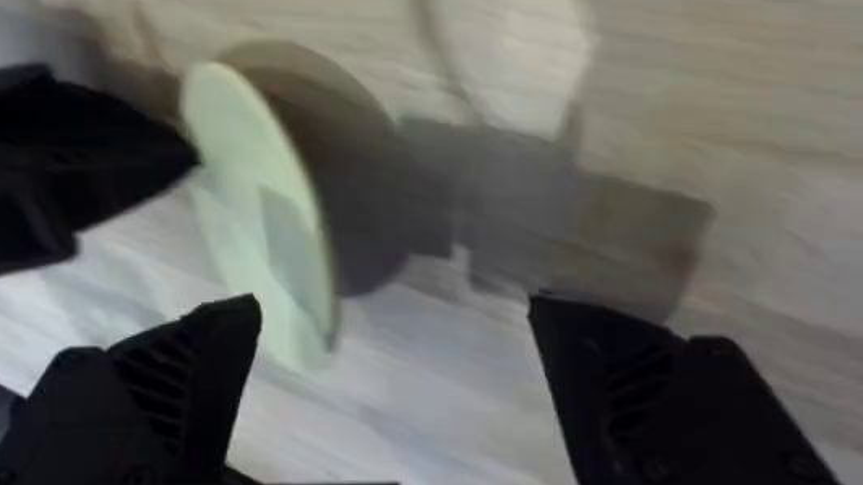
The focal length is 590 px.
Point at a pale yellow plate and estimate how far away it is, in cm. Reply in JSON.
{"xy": [250, 188], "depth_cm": 21.4}
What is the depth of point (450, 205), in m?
0.21
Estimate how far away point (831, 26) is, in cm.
13.3
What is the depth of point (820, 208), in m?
0.16
